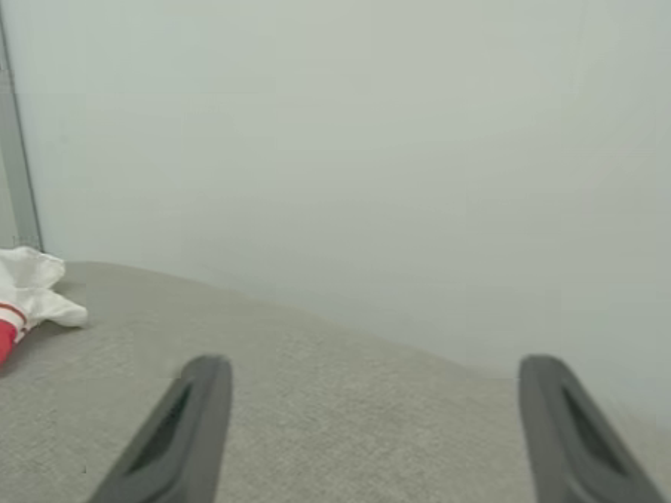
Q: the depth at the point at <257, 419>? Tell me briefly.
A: Roughly 367 mm.
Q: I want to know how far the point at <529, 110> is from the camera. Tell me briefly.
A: I'd estimate 551 mm.
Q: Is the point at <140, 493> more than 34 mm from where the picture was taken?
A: yes
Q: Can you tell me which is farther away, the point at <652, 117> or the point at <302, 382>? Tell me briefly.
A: I'd go with the point at <652, 117>.
